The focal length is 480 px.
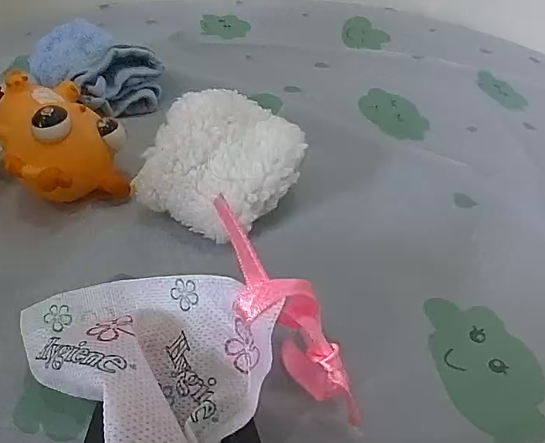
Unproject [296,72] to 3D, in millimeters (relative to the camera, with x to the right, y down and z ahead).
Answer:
(20, -108, 334)

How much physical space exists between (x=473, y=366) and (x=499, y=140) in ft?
0.595

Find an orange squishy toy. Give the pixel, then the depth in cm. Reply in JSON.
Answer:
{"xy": [56, 143], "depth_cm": 18.0}

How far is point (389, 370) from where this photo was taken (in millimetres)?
143

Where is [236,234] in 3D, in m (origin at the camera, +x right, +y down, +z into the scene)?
(-0.011, 0.004, 0.146)

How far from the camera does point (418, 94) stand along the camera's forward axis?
0.316 metres

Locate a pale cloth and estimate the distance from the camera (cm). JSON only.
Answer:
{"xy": [523, 204], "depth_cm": 22.4}

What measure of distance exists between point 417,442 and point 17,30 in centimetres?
53.3

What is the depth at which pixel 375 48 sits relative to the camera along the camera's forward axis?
38.2 centimetres

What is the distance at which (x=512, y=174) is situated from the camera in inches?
9.68

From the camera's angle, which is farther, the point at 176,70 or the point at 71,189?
the point at 176,70

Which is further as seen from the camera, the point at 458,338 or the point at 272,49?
the point at 272,49

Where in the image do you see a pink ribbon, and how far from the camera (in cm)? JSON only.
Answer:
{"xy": [326, 369], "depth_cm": 12.7}

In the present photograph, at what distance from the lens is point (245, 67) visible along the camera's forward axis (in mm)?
338

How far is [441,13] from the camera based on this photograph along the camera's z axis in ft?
1.485

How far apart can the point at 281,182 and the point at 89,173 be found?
8.2 cm

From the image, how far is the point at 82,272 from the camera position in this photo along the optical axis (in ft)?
0.557

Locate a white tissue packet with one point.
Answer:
[145,359]

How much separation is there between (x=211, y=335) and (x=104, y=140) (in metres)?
0.116

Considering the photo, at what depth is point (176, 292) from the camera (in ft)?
0.430

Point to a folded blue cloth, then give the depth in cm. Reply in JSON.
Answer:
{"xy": [99, 69], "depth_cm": 25.3}

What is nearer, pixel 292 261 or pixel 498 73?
pixel 292 261

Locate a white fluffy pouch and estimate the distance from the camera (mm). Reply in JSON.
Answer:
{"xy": [226, 162], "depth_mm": 174}
